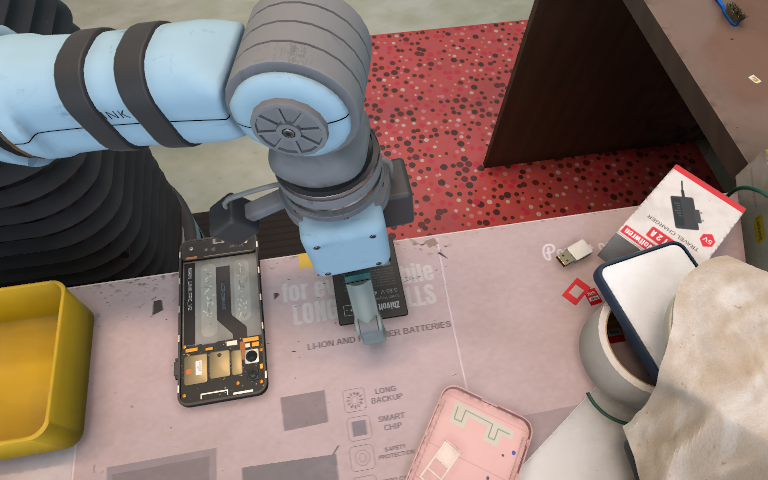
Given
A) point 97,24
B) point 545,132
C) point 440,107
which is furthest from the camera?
point 97,24

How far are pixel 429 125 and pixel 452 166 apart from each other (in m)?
0.163

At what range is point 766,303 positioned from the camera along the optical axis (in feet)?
1.212

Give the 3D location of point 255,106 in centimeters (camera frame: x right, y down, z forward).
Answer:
(-5.6, -5.8, 22.7)

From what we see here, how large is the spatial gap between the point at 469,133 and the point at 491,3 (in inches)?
24.12

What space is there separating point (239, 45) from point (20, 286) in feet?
0.956

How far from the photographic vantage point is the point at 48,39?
25.9 cm

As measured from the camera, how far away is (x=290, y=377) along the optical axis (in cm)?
43.5

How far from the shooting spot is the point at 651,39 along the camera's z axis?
2.247 feet

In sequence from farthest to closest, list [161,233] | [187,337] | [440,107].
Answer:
1. [440,107]
2. [161,233]
3. [187,337]

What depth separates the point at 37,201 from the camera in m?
0.672

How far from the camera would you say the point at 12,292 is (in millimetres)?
407

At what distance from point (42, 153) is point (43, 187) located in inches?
17.69

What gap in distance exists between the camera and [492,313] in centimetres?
46.8

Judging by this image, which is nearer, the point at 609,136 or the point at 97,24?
the point at 609,136

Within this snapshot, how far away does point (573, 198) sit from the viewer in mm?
1451

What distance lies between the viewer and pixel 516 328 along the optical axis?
46.1cm

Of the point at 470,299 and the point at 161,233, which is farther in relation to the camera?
the point at 161,233

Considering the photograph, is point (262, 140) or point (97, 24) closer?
point (262, 140)

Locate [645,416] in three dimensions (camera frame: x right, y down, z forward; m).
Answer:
(0.188, 0.127, 0.375)

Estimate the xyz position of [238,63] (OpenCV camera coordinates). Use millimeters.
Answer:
(-63, -76, 224)

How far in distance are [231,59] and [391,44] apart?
1.597 m

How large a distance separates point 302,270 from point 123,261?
51.0 cm
